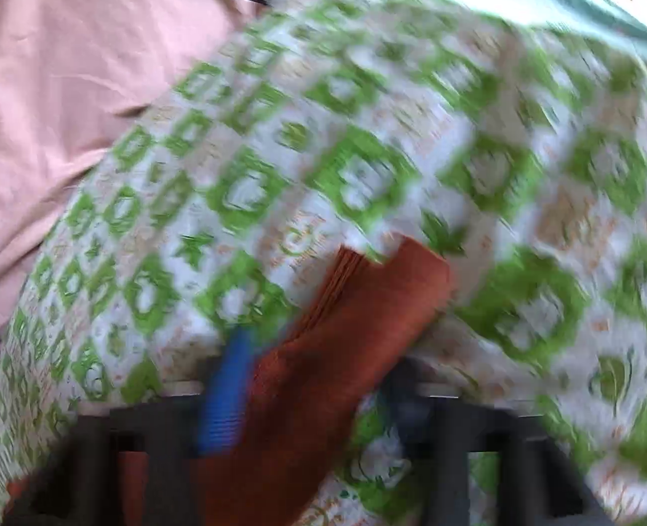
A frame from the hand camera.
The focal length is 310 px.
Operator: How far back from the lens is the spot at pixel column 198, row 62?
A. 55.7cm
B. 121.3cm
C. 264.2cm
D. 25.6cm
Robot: D.
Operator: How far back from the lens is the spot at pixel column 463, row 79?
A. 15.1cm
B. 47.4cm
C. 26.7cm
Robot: A.
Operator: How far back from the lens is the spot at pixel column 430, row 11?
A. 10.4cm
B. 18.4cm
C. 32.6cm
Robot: B.
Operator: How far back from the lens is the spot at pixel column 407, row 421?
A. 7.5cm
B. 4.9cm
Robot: A.
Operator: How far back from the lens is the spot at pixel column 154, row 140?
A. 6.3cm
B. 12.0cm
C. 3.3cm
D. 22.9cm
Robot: D.
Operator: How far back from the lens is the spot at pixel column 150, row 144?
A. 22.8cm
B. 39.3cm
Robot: A.
